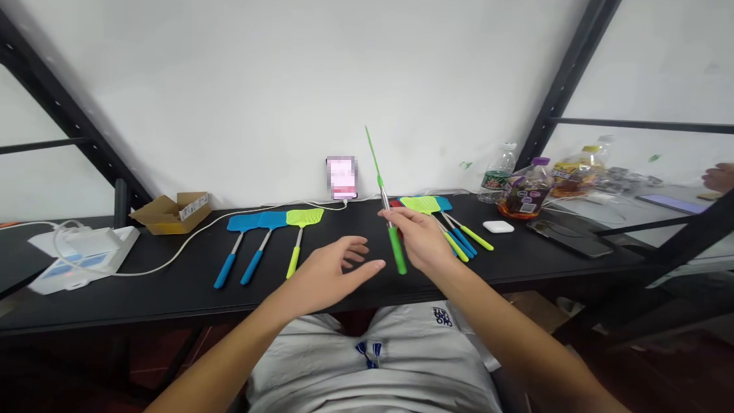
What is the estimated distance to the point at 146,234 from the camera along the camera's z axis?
1.744 feet

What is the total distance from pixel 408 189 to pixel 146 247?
0.72 meters

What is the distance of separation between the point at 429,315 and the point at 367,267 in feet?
1.07

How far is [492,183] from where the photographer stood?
2.001 ft

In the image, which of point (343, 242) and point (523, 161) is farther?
point (523, 161)

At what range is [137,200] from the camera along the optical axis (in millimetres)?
574

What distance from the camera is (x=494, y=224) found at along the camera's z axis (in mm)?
513

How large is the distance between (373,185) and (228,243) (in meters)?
0.45

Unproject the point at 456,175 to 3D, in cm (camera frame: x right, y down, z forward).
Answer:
(29.7, -13.9, 69.4)

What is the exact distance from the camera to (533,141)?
0.62 metres

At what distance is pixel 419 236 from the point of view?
0.919 feet

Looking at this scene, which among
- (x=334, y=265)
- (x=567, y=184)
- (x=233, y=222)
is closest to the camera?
(x=334, y=265)

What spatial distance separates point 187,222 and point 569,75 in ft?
3.51

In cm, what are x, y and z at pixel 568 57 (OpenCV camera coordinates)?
(46.9, -46.1, 47.1)

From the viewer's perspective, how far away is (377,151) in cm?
61.5

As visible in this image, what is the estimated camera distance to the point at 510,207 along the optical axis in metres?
0.56

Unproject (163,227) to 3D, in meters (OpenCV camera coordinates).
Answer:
(-0.509, 0.066, 0.511)

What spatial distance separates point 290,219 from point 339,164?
0.24 meters

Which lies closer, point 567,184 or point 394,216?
point 394,216

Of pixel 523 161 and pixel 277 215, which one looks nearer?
pixel 277 215

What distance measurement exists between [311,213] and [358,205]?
15.0 cm

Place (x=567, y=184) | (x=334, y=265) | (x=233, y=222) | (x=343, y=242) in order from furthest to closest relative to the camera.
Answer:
1. (x=567, y=184)
2. (x=233, y=222)
3. (x=343, y=242)
4. (x=334, y=265)

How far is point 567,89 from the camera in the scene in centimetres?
51.2
